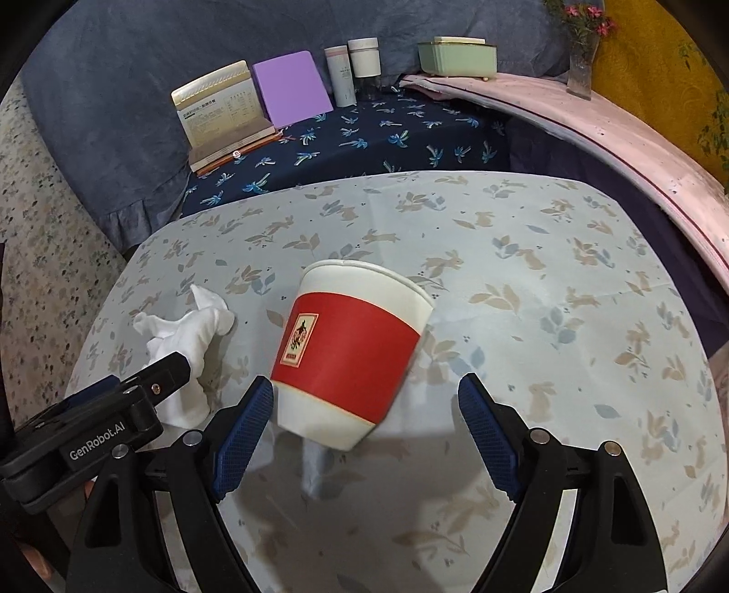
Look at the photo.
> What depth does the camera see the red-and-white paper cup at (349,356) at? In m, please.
0.121m.
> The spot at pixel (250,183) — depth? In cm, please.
40.4cm.
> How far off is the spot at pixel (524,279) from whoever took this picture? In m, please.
0.173m.
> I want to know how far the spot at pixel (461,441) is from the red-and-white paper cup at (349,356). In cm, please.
7.1cm.
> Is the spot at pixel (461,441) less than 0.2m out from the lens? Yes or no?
Yes.
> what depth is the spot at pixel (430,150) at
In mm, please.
488mm.
